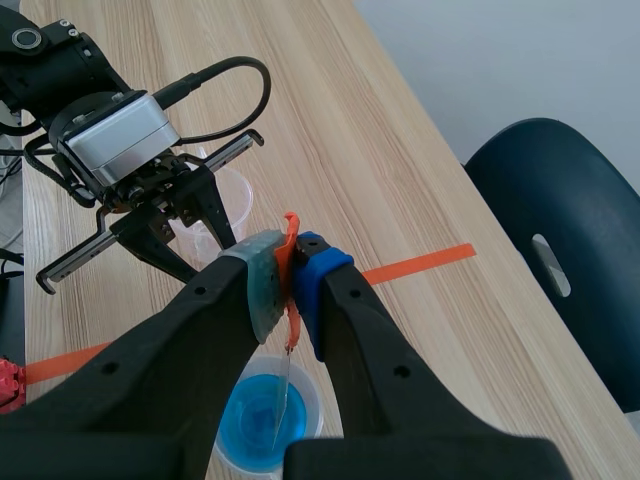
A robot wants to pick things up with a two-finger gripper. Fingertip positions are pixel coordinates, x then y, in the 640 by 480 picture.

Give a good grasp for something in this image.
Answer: [[189, 161], [236, 204]]

